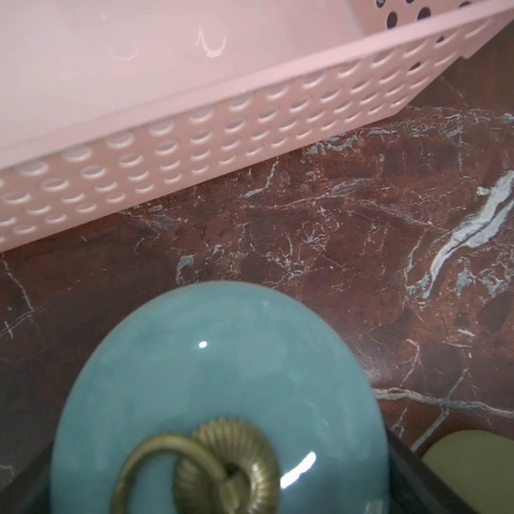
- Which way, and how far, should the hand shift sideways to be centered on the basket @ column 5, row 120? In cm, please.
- Roughly 12.4 cm left for the basket @ column 5, row 120.
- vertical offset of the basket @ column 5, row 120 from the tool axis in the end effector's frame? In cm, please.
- Go 7.8 cm up.
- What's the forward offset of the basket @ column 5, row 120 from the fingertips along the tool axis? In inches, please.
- Around 4.6 in to go.
